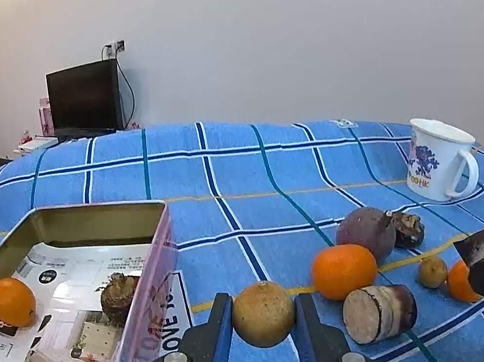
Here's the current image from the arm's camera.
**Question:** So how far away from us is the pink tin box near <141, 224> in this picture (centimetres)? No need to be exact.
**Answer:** Around 25 centimetres.

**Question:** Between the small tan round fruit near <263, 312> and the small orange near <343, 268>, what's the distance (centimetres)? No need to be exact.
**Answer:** Around 11 centimetres.

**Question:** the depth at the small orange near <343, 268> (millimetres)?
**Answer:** Around 198 millimetres.

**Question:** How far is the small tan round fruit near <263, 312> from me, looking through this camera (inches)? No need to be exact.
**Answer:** Around 4 inches.

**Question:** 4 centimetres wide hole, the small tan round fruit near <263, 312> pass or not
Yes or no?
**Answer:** Yes.

